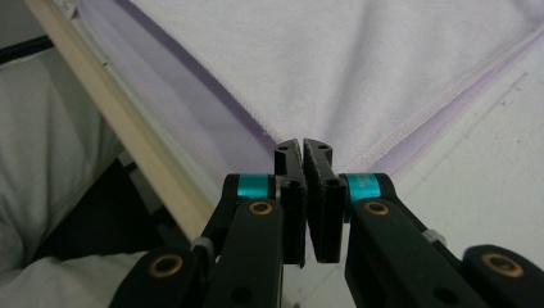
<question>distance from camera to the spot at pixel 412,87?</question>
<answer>~7.3 in.</answer>
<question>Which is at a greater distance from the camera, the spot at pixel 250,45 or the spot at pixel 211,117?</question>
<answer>The spot at pixel 250,45.</answer>
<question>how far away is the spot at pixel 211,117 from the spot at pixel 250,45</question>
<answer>~2.7 in.</answer>
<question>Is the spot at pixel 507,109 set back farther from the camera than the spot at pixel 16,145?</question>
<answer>Nope.</answer>
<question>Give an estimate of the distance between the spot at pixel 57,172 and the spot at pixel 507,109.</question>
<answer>~16.5 in.</answer>
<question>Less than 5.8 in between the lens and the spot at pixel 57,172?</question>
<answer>Nope.</answer>
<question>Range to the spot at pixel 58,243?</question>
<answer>~12.1 in.</answer>
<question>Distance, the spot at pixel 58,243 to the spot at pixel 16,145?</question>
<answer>~4.4 in.</answer>
